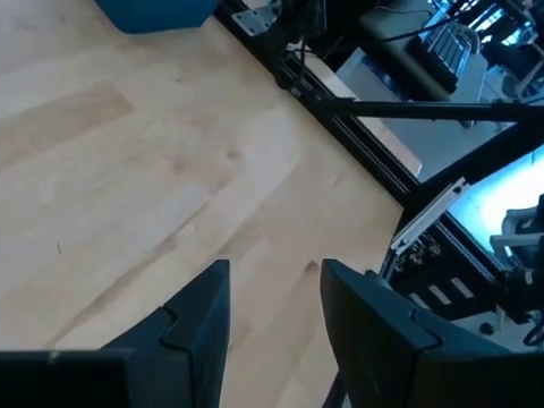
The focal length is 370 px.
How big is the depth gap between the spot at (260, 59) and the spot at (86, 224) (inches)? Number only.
12.4

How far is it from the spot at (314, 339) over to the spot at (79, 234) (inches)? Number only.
10.6

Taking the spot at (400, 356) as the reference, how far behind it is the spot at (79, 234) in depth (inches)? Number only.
9.9

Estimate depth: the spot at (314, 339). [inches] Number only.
16.2

